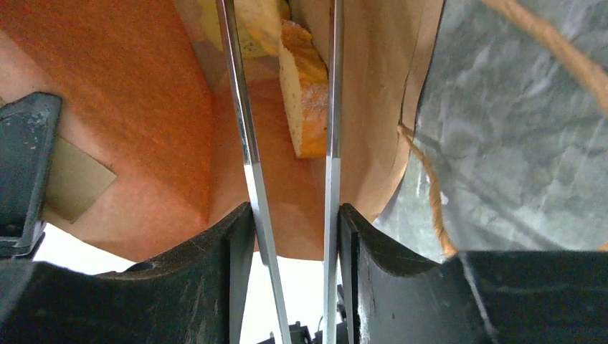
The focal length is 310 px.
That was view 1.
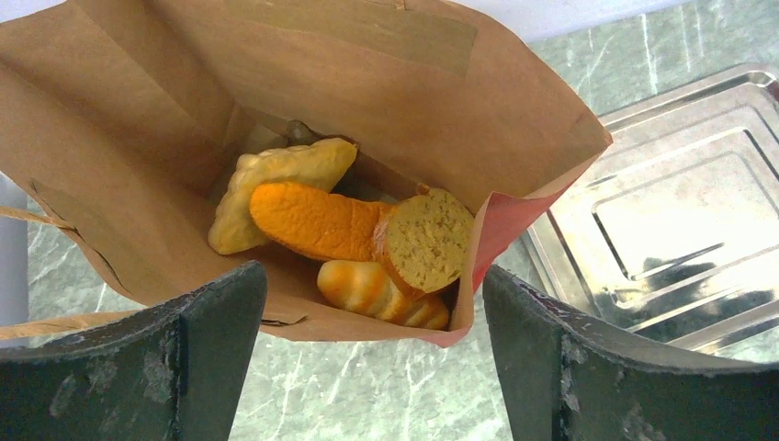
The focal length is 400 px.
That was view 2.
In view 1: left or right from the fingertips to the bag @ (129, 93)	left
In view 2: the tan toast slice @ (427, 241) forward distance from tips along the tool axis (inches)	4.3
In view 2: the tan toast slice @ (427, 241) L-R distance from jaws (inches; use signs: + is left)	-1.4
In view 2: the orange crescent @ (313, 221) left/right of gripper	left
